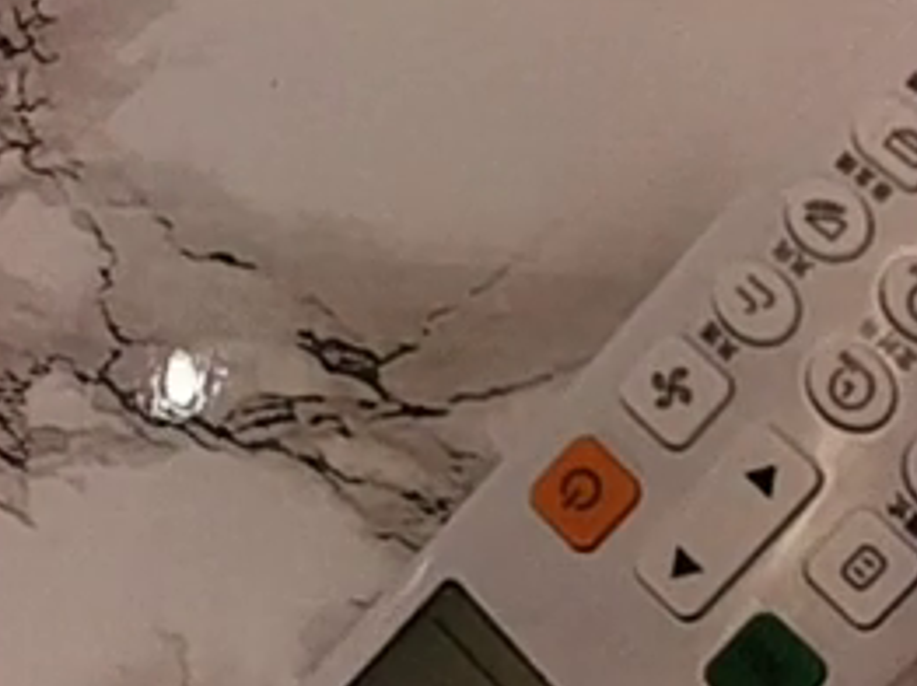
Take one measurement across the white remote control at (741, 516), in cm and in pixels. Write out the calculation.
Real size ≈ 4.5 cm
Endpoints: (582, 376), (907, 663)
Size in pixels = √((907 − 582)² + (663 − 376)²) = 434 px
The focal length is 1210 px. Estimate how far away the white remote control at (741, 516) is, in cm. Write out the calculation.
Depth = focal length × real size / size in pixels = 1210 × 4.5 / 434 = 12.5 cm
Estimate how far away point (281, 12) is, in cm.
17.8
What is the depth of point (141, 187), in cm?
18.3
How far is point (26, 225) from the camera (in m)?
0.191
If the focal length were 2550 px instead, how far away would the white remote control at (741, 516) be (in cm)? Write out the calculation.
Depth = focal length × real size / size in pixels = 2550 × 4.5 / 434 = 26.4 cm
